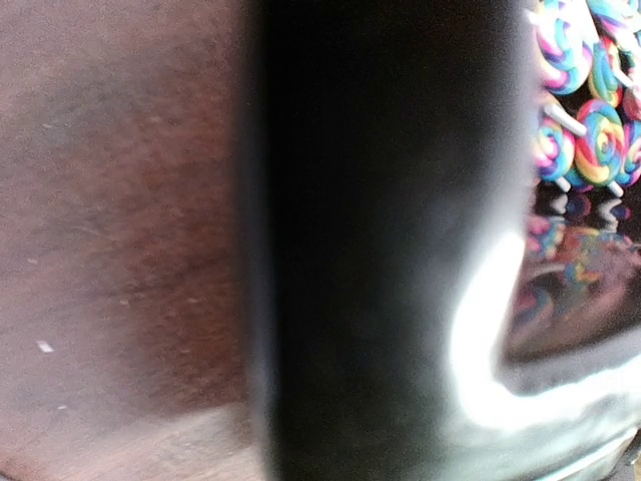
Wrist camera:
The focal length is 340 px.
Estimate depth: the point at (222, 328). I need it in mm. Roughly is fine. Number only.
87

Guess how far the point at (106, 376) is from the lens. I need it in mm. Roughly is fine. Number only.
76

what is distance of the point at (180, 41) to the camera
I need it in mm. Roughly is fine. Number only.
61

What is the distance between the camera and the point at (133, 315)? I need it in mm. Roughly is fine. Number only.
75

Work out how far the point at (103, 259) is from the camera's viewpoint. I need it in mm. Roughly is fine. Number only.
68

